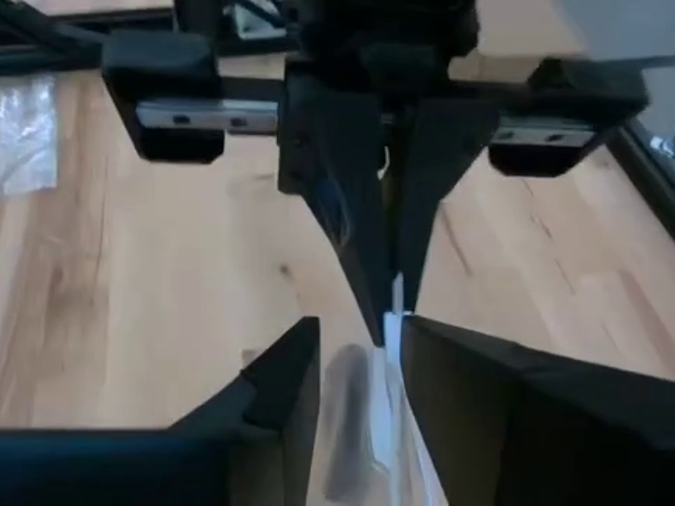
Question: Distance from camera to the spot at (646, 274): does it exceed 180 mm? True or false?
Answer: True.

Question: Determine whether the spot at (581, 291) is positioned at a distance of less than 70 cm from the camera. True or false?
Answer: True.

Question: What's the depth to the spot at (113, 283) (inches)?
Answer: 12.8 in, roughly.

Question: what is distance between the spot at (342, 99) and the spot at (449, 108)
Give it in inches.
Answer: Around 1.3 in.

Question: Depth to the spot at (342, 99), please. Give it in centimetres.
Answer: Maybe 14.0 cm.

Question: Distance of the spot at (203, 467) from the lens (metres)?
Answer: It's about 0.034 m away.

